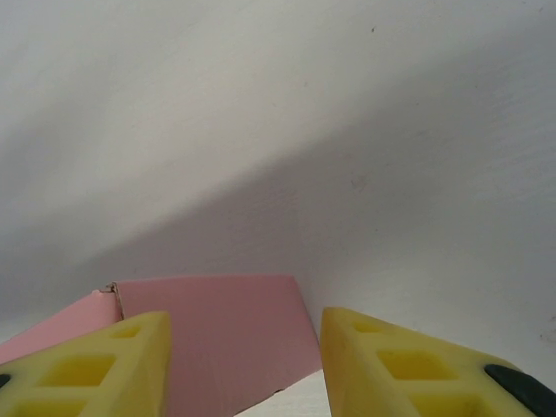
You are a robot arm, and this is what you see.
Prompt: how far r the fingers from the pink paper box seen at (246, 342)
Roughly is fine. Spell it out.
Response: Four centimetres.

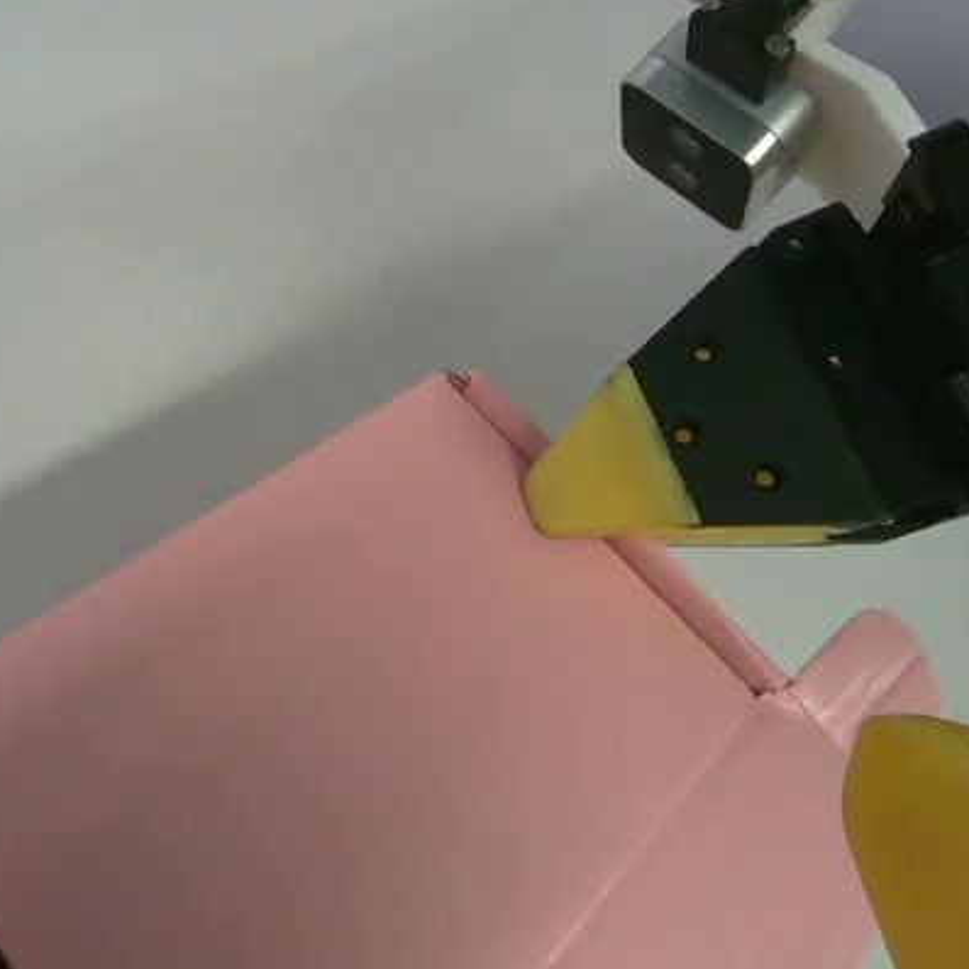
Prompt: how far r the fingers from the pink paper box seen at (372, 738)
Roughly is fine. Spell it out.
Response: Ten centimetres.

